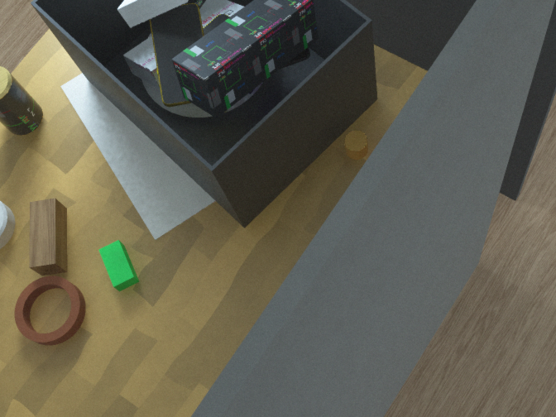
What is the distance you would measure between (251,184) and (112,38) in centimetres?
40.0

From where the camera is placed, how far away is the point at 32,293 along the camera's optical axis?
47.48 inches

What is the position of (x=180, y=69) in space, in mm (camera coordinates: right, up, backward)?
(-129, 185, -1040)

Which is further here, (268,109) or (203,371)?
(268,109)

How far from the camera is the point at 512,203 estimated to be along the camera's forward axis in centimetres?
200.3

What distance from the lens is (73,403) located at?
1155 millimetres

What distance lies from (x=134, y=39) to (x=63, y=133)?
0.205 m

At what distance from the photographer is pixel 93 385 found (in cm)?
116.0

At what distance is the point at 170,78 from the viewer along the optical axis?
1.148 m

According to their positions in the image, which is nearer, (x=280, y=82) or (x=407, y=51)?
(x=280, y=82)

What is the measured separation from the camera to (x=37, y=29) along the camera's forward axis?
95.88 inches

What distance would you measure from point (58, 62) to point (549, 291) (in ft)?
4.157

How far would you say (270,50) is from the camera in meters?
1.071

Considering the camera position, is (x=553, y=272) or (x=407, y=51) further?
(x=553, y=272)

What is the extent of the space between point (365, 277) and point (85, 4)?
2.259ft

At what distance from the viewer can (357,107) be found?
4.002 feet

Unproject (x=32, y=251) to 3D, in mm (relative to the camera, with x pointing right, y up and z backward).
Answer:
(-374, -65, -1204)
